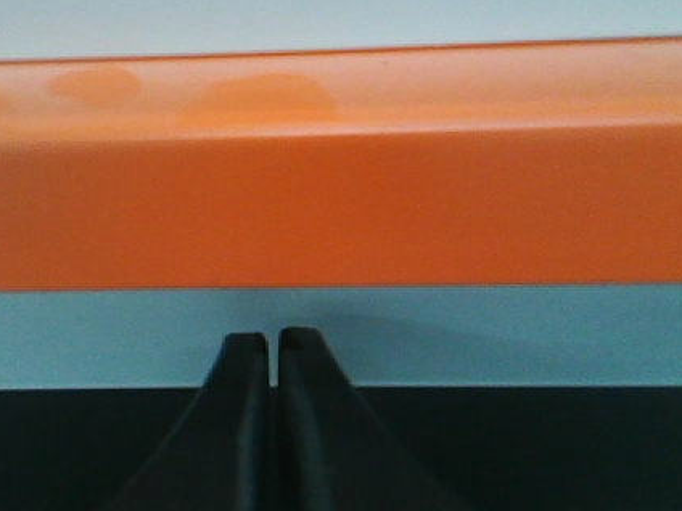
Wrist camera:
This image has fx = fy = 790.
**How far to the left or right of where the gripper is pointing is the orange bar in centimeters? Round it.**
4 centimeters to the right

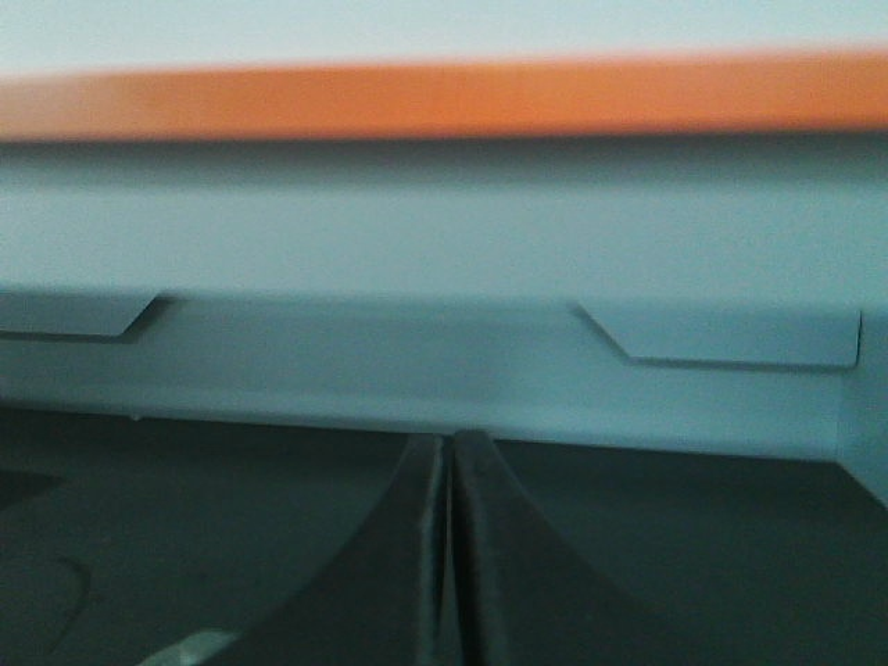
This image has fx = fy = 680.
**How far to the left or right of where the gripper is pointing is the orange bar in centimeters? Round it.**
11 centimeters to the right

